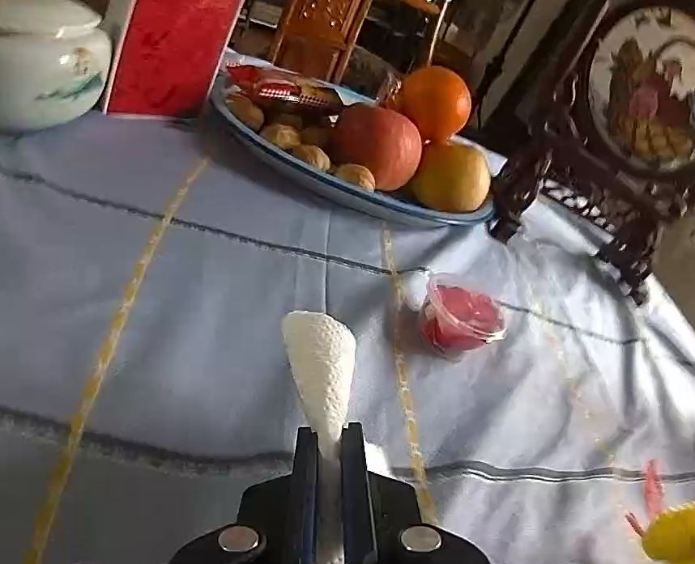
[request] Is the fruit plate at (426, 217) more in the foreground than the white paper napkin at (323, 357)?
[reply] no
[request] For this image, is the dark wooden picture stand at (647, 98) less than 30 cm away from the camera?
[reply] no
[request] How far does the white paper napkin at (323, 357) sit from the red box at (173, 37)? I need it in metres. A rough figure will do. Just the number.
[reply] 0.34
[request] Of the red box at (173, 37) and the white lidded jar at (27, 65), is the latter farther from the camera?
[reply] no
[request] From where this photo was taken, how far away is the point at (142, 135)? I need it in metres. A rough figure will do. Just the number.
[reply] 0.36
